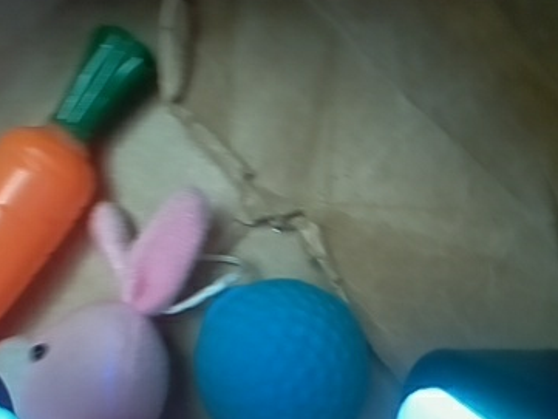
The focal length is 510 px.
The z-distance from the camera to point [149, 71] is 13.5 centimetres.
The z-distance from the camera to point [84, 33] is 14.1 centimetres.
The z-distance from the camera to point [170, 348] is 13.1 centimetres.
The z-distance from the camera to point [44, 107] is 13.9 centimetres.
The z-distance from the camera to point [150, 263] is 11.8 centimetres.
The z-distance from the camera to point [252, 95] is 14.3 centimetres.
